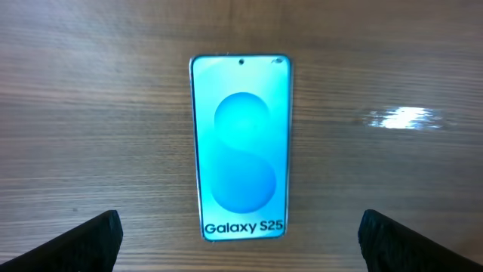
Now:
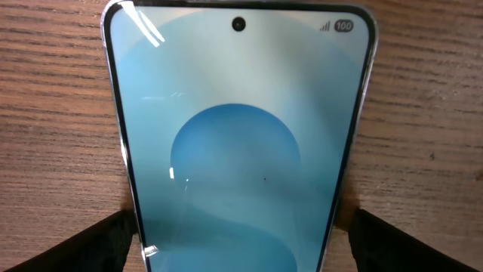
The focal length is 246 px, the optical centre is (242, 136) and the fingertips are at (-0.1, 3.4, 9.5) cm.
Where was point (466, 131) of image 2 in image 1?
[341, 101]
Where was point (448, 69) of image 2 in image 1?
[325, 75]
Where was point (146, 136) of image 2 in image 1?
[205, 110]
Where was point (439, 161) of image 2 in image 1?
[334, 116]
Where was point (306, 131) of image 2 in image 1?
[271, 103]
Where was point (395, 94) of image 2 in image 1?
[307, 87]
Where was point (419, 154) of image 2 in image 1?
[324, 114]
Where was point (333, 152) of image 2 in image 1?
[283, 112]
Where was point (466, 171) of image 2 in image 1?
[347, 121]
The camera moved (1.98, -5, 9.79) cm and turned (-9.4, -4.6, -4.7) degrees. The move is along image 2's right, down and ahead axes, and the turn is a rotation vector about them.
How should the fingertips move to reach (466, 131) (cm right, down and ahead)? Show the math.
Match in image 1: (341, 101)
Lens distortion: small
Corrected for the turn = (341, 101) rotated by (9.4, 4.6, 4.7) degrees = (373, 66)
Parallax in x = 373 - 466 = -93 px
Pixels from centre = 373 - 242 = 131 px
Depth = (focal length * move right - pixels from centre * move ahead) / parallax = (246 * 1.98 - 131 * 9.79) / (-93) = (487.08 - 1282.49) / (-93) = -795.41 / (-93) = 8.6 cm
Right of the camera = (x - centre x) * depth / focal length = (466 - 242) * 8.6 / 246 = 7.8 cm
Down from the camera = (y - centre y) * depth / focal length = (131 - 136) * 8.6 / 246 = -0.2 cm
From the fingertips = (right, down, depth) - fingertips = (7.8, -0.2, 8.6) - (-0.1, 3.4, 9.5) = (7.9, -3.6, -0.9) cm
If I closed now, would that point be between the fingertips? no
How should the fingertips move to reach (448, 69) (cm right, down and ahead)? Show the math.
Match in image 1: (325, 75)
Lens distortion: small
Corrected for the turn = (325, 75) rotated by (9.4, 4.6, 4.7) degrees = (360, 36)
Parallax in x = 360 - 448 = -88 px
Pixels from centre = 360 - 242 = 118 px
Depth = (focal length * move right - pixels from centre * move ahead) / parallax = (246 * 1.98 - 118 * 9.79) / (-88) = (487.08 - 1155.22) / (-88) = -668.14 / (-88) = 7.6 cm
Right of the camera = (x - centre x) * depth / focal length = (448 - 242) * 7.6 / 246 = 6.4 cm
Down from the camera = (y - centre y) * depth / focal length = (69 - 136) * 7.6 / 246 = -2.1 cm
From the fingertips = (right, down, depth) - fingertips = (6.4, -2.1, 7.6) - (-0.1, 3.4, 9.5) = (6.5, -5.5, -1.9) cm
If I closed now, would that point be between the fingertips? no
